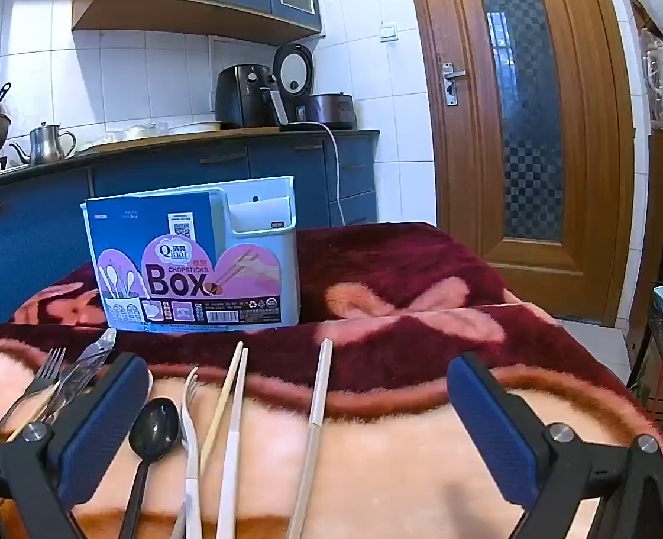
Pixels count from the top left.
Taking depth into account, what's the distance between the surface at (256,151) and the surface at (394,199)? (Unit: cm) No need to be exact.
79 centimeters

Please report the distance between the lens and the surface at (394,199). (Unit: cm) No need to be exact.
162 centimeters

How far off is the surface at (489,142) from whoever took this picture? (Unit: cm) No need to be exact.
128 centimeters

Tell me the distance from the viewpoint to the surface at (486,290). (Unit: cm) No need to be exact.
33 centimeters

